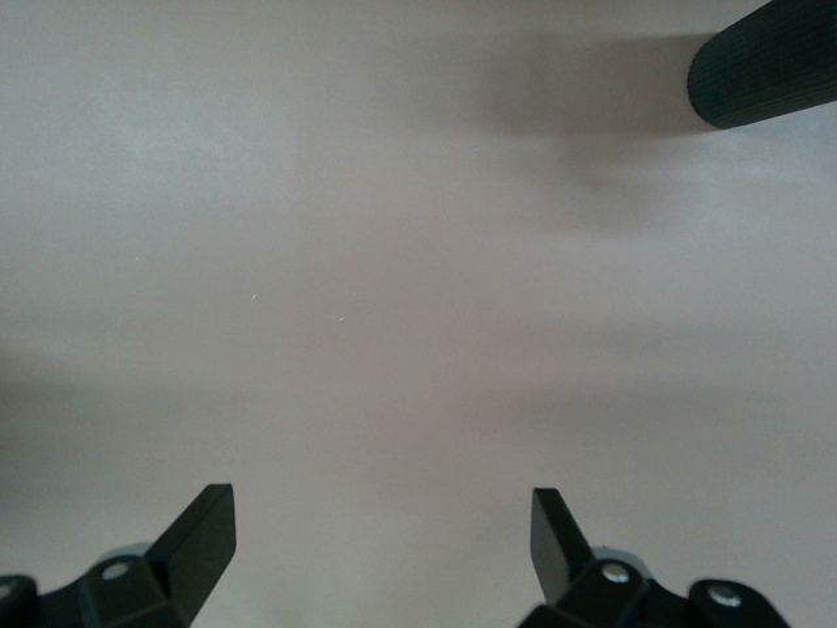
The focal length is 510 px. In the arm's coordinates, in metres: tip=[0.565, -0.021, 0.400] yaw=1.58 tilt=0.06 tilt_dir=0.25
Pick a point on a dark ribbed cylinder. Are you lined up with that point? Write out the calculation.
Dark ribbed cylinder: at (768, 66)
Spot straight below the gripper: (403, 307)
Error right in the image ~ 0.294 m
Error up in the image ~ 0.210 m
Image right, in the arm's axes = (cos(yaw), sin(yaw)) = (cos(1.58), sin(1.58)) = (-0.009, 1.000)
Image up, in the arm's axes = (-sin(yaw), cos(yaw)) = (-1.000, -0.009)
Move = error right * image right + error up * image up = 0.294 * (-0.009, 1.000) + 0.210 * (-1.000, -0.009) = (-0.213, 0.292) m
Target = tip + move = (0.565, -0.021) + (-0.213, 0.292) = (0.352, 0.271) m
Length of the move = sqrt((-0.213)**2 + 0.292**2) = 0.361 m
Lined up (within 0.02 m)? 0.361 >= 0.02, so no
